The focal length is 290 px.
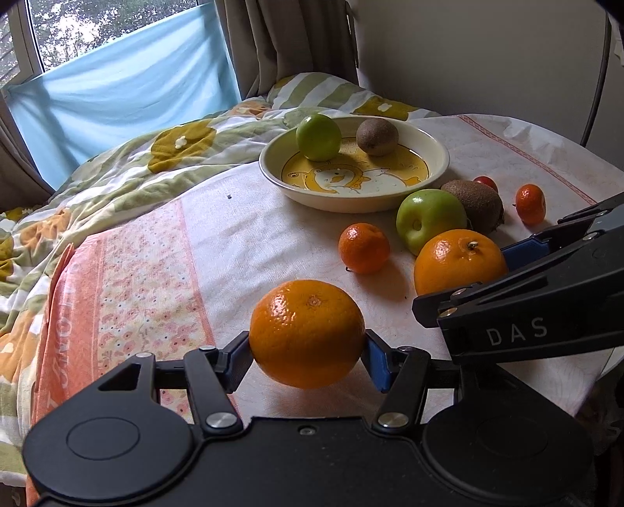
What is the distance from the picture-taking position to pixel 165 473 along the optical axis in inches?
1.49

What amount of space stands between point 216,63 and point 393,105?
94.0 centimetres

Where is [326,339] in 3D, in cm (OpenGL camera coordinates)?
(0.8, -2.9, -12.1)

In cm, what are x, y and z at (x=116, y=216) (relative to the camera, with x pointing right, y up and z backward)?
(-52.3, 14.8, -66.0)

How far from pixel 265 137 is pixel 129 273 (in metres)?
0.651

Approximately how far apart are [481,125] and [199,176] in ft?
2.219

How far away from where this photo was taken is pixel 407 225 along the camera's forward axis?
200 millimetres

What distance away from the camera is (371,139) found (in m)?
0.292

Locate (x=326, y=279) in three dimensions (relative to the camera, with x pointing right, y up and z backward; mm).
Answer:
(13, -7, -215)

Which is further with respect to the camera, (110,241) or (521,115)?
(521,115)

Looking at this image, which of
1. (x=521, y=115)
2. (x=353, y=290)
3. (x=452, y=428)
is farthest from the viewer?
(x=521, y=115)

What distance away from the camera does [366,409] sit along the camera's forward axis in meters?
0.148

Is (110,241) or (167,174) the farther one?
(167,174)

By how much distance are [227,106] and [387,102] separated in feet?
2.856

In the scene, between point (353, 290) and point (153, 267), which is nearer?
point (353, 290)

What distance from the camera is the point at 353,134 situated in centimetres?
35.3

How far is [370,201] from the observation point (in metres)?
0.222

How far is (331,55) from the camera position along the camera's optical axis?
116.2cm

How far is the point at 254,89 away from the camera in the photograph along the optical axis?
1141 millimetres

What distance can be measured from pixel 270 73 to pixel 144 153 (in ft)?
2.088

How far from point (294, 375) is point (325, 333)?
0.96 inches

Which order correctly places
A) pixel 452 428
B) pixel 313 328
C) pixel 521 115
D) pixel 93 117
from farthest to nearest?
pixel 93 117 > pixel 521 115 > pixel 313 328 > pixel 452 428

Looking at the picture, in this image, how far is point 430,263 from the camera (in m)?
0.155
